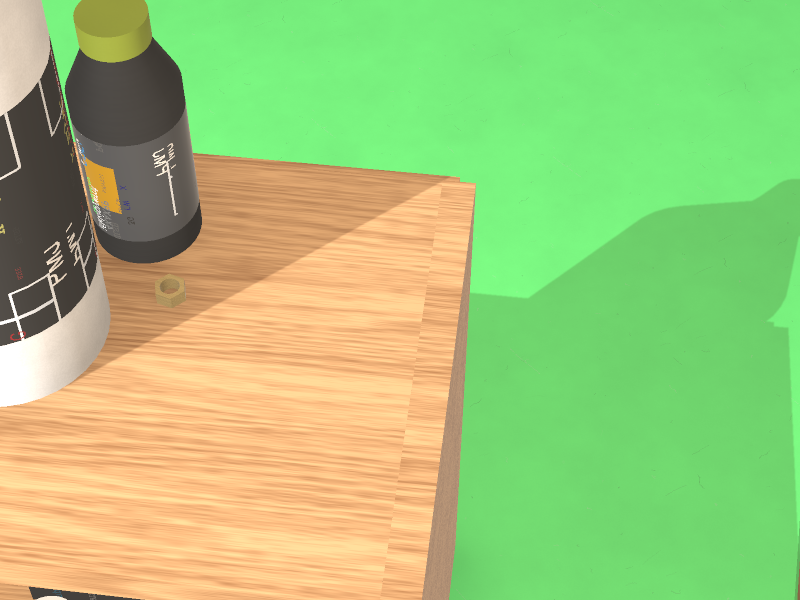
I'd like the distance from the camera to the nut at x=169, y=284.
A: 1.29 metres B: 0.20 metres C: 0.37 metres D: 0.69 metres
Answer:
D
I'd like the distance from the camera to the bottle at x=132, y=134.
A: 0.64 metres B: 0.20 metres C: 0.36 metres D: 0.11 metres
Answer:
A
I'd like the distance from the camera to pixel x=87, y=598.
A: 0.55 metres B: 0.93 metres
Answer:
B
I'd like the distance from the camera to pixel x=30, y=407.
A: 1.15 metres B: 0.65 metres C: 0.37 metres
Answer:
B
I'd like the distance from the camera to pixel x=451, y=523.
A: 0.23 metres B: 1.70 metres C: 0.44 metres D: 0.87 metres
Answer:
D
